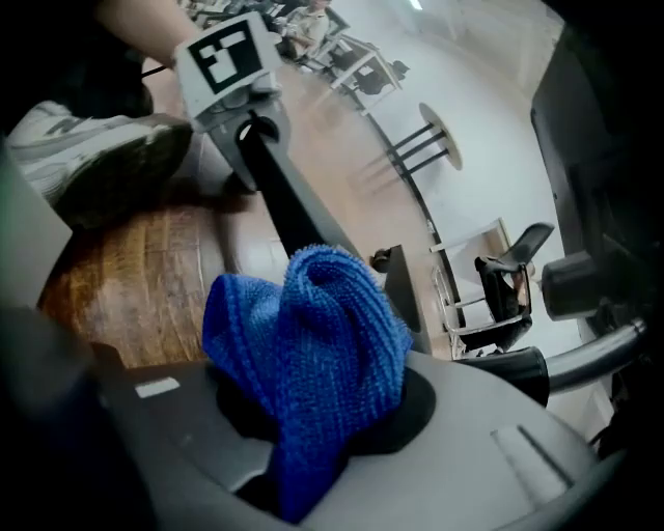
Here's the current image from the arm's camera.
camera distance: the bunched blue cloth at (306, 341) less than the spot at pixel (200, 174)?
Yes
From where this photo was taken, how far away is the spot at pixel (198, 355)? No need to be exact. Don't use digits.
Thirteen centimetres
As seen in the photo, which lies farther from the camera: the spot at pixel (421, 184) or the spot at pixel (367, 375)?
The spot at pixel (421, 184)
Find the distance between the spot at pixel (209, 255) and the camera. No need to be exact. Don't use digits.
Seventeen centimetres
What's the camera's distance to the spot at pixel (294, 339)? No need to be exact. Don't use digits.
Six centimetres
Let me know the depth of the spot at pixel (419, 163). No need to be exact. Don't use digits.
One hundred ninety centimetres
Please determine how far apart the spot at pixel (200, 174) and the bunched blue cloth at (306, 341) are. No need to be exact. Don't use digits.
Twenty-eight centimetres
